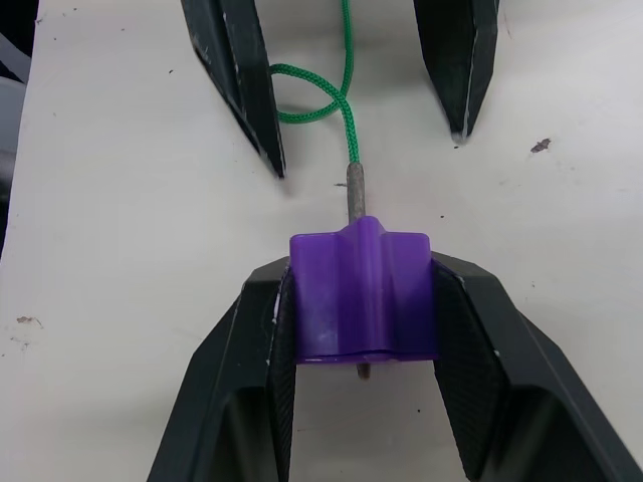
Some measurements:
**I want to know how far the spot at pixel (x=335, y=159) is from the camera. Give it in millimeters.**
121 mm

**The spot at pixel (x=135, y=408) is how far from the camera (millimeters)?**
98 mm

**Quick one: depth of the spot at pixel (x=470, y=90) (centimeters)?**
10.9 cm

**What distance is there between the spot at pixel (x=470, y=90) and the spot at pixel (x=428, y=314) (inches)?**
2.6 in

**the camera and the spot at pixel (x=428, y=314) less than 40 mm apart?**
No

